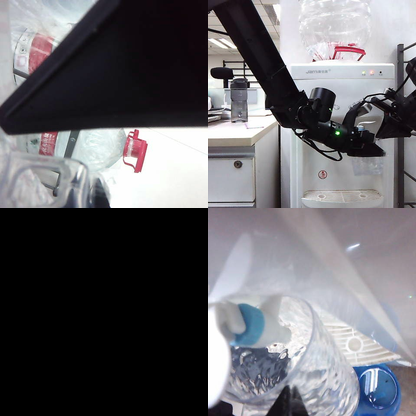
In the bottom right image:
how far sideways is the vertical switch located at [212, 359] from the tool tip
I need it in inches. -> left: 1.1
